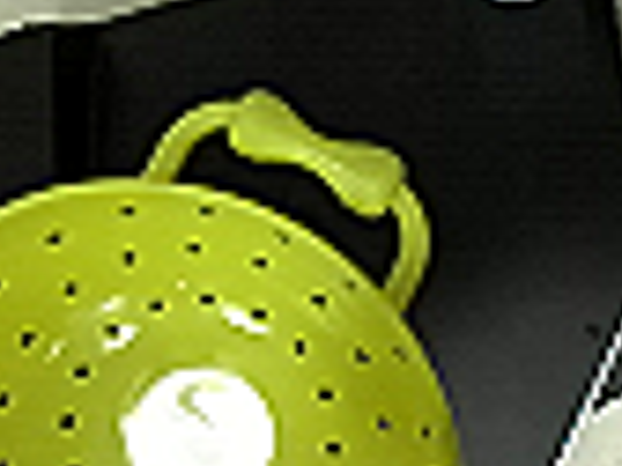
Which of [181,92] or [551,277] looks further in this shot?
[181,92]

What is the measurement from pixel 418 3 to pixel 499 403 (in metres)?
0.257

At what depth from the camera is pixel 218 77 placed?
1.757 feet

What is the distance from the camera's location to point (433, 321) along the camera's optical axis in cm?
40.6

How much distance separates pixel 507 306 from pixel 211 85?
293mm

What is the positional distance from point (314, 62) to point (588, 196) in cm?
19.9

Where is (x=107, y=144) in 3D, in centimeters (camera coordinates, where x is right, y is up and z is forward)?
(-16.9, 7.5, 57.2)

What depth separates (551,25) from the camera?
15.61 inches

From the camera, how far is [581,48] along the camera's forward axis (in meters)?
0.390

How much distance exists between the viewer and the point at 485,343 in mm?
393

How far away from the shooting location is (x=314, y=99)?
17.73 inches

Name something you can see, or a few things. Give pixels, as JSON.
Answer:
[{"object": "perforated yellow-green bowl", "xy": [136, 388]}]

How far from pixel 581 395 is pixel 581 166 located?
133mm

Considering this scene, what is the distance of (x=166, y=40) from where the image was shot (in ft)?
1.864

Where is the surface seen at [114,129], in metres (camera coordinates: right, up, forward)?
(-0.163, 0.087, 0.572)

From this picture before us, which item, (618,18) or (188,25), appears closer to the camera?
(618,18)

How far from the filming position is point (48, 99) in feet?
1.805
